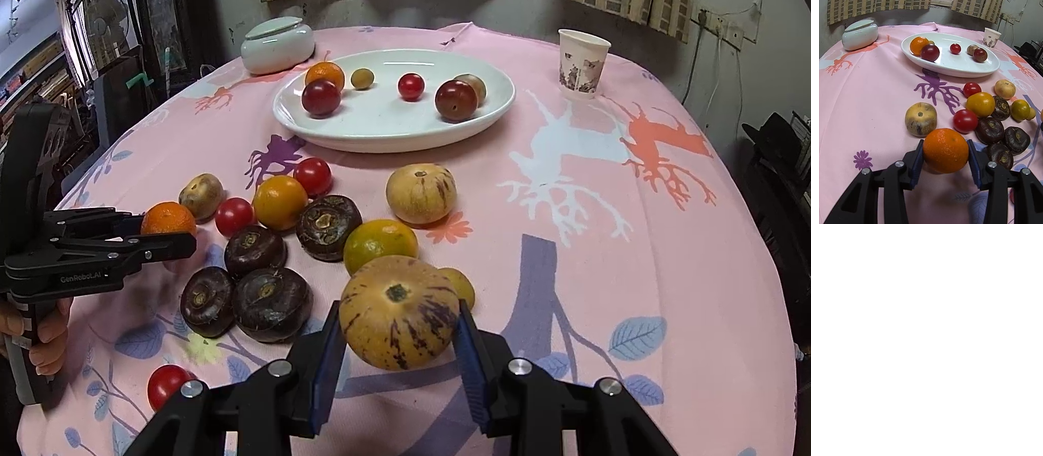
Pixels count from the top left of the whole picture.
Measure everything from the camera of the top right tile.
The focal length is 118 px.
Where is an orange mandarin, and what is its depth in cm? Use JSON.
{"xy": [945, 149], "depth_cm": 9.1}
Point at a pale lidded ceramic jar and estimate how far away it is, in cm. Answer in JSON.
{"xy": [859, 36], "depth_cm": 22.7}
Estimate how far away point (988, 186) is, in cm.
6.2
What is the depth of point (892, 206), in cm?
4.0
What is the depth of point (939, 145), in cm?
9.2
